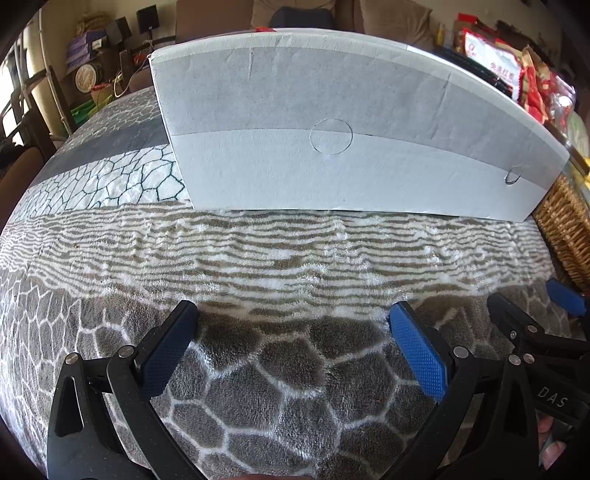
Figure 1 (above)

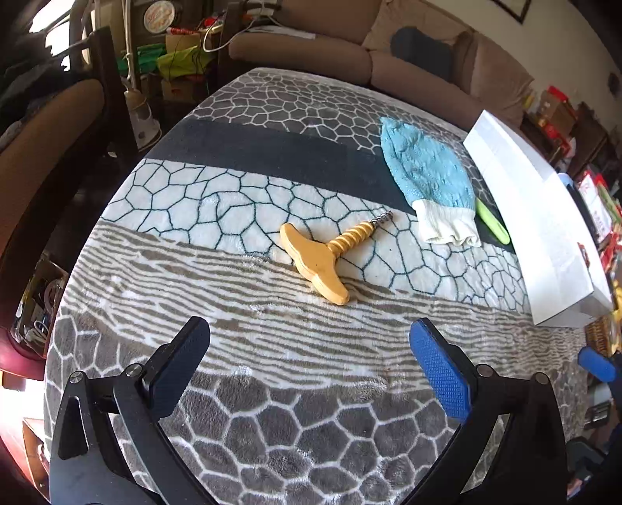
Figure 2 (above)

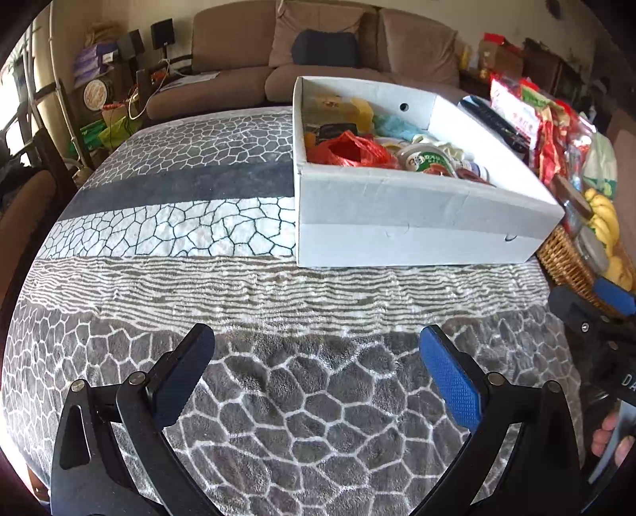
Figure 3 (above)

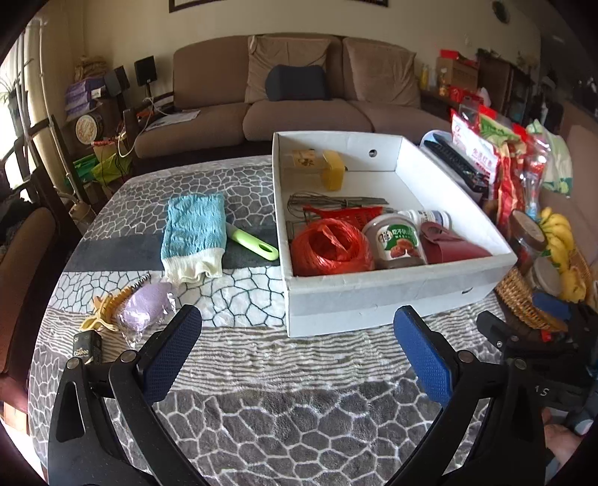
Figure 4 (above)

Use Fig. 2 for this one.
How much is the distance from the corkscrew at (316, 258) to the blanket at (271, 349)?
about 7.2cm
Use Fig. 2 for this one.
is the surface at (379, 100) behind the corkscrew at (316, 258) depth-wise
yes
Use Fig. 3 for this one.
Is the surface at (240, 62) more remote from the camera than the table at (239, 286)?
yes
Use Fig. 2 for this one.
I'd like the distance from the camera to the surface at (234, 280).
about 16.7cm
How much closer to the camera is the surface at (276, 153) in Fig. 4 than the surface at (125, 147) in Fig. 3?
5.9cm
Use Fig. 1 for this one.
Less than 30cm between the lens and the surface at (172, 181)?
yes
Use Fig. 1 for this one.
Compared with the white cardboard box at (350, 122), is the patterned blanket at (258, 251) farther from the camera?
yes
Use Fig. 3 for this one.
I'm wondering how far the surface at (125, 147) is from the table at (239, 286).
about 55.0cm
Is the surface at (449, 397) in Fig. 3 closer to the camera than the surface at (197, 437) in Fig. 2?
yes
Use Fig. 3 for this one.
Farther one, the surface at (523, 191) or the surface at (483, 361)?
the surface at (523, 191)
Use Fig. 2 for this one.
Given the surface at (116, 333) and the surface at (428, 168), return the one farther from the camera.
the surface at (428, 168)
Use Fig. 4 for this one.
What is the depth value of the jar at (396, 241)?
about 24.8cm
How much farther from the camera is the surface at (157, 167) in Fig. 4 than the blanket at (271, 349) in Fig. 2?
86.5cm
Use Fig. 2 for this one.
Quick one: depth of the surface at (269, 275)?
about 17.5cm
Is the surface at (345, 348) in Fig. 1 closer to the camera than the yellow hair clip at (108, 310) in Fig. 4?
yes
